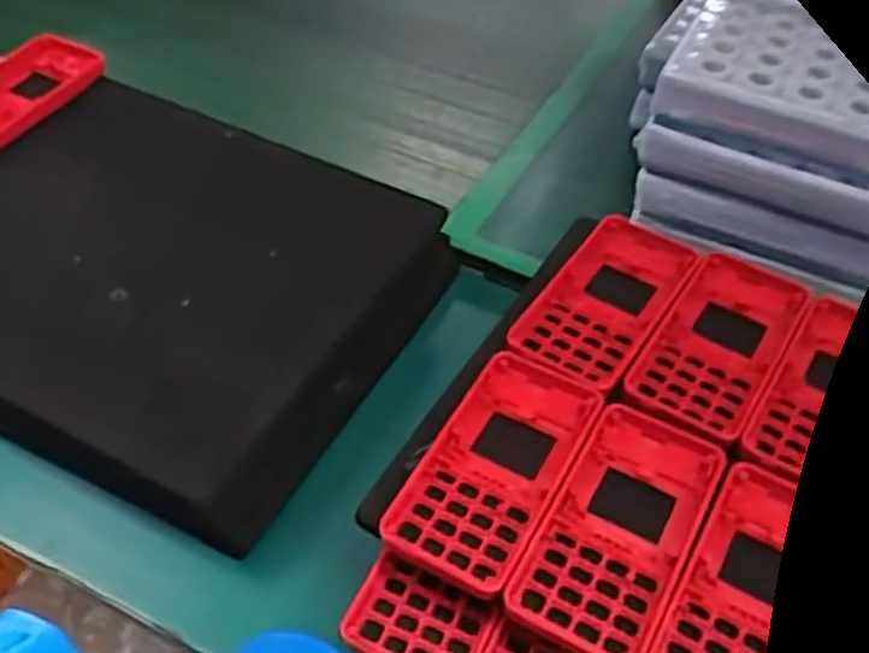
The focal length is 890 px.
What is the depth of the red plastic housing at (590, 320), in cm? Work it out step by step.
Edge pixels: (645, 229), (550, 367)
Physical size ≈ 9.3 cm
Apparent size = √((645 − 550)² + (367 − 229)²) = 168 px
Distance = focal length × physical size ÷ apparent size = 890 × 9.3 ÷ 168 = 49.3 cm
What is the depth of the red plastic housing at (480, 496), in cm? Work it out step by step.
Edge pixels: (547, 368), (434, 574)
Physical size ≈ 11.4 cm
Apparent size = √((547 − 434)² + (574 − 368)²) = 235 px
Distance = focal length × physical size ÷ apparent size = 890 × 11.4 ÷ 235 = 43.2 cm
